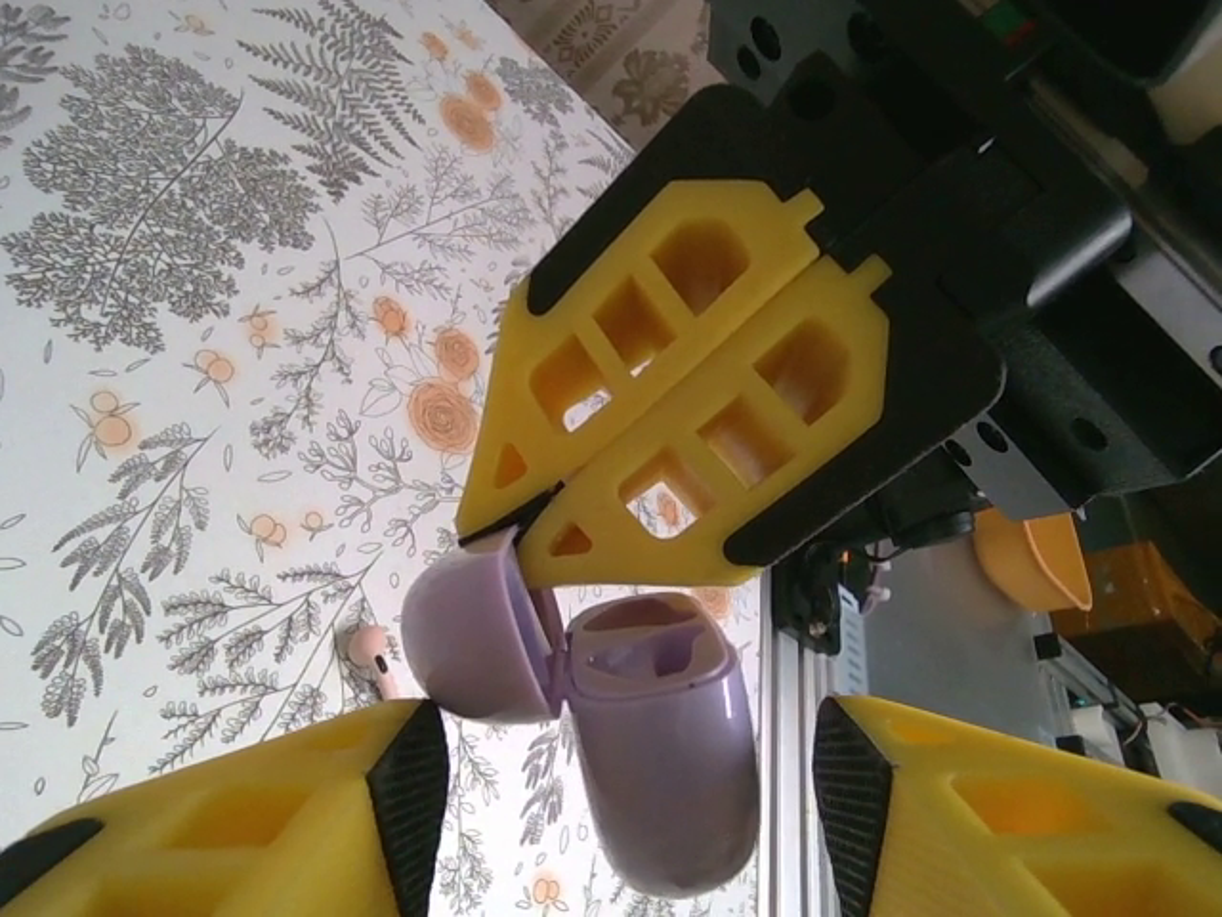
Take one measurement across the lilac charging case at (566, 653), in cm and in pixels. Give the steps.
True size ≈ 4.9 cm
Edge pixels: (456, 550), (757, 832)
Apparent size = √((757 - 456)² + (832 - 550)²) = 412 px
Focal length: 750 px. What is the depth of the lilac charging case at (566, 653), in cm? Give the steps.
Depth = focal length · true size / apparent size = 750 · 4.9 / 412 = 8.9 cm
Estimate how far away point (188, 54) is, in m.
0.339
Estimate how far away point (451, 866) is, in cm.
28.6
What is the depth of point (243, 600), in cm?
26.9
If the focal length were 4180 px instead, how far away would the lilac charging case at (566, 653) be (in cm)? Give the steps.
Depth = focal length · true size / apparent size = 4180 · 4.9 / 412 = 49.7 cm
